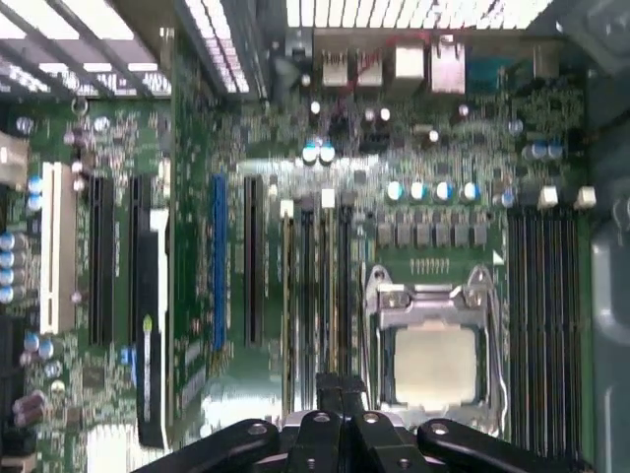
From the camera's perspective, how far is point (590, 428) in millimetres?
210

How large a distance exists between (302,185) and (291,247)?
0.113 feet

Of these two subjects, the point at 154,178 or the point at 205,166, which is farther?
the point at 154,178

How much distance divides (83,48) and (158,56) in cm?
3.1

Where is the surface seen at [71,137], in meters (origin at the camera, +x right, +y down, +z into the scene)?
(-0.125, -0.054, 0.200)

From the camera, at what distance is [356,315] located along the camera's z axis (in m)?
0.21

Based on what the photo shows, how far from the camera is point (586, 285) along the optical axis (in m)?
0.21

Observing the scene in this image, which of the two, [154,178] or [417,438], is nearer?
[417,438]

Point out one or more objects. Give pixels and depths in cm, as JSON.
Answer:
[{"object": "processor socket", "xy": [433, 345], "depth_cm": 20.5}]

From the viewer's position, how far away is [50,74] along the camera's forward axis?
18.3 cm

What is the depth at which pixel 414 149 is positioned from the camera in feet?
0.71

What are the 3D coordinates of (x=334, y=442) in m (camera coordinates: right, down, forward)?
(0.005, 0.050, 0.097)

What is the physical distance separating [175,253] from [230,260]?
6.9 cm

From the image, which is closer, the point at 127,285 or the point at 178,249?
the point at 178,249

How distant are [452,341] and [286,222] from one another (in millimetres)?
107

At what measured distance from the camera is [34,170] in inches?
8.26

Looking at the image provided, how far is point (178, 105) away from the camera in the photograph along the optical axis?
0.15 metres

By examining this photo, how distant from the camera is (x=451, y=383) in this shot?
204 millimetres
